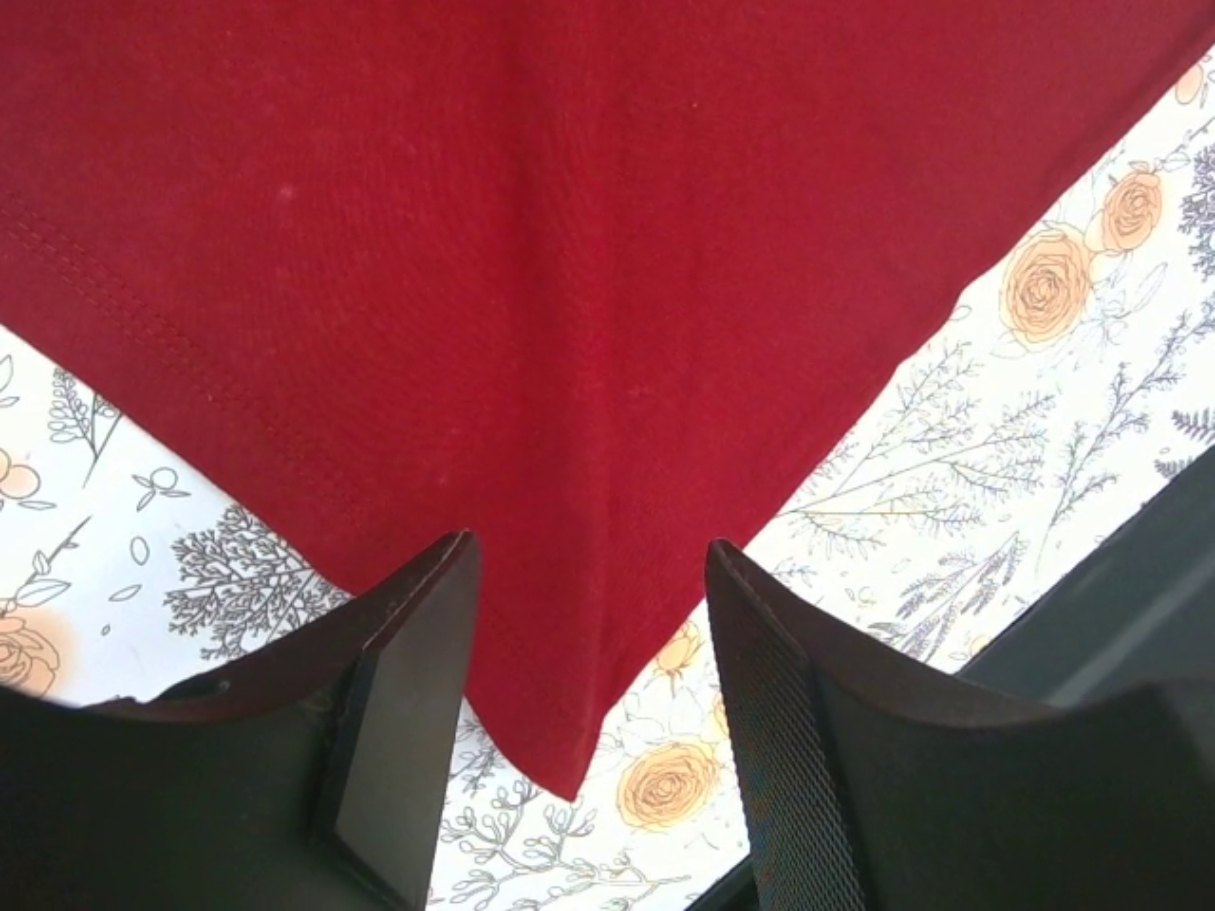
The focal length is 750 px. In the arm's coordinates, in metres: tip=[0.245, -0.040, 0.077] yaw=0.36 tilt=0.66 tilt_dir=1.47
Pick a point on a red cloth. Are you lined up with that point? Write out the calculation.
Red cloth: at (551, 276)
Going straight down, the gripper lands at: (514, 464)
Gap right in the picture: about 0.011 m
Gap up in the picture: about 0.051 m
Picture right, in the arm's axes = (cos(yaw), sin(yaw)) = (cos(0.36), sin(0.36)) = (0.936, 0.352)
Picture up, in the arm's axes = (-sin(yaw), cos(yaw)) = (-0.352, 0.936)
Move = gap right * picture right + gap up * picture up = 0.011 * (0.936, 0.352) + 0.051 * (-0.352, 0.936) = (-0.008, 0.052) m
New position = tip + move = (0.245, -0.040) + (-0.008, 0.052) = (0.237, 0.012) m
Length of the move = sqrt((-0.008)^2 + 0.052^2) = 0.053 m
Lined up (within 0.02 m)? 0.053 >= 0.02, so no
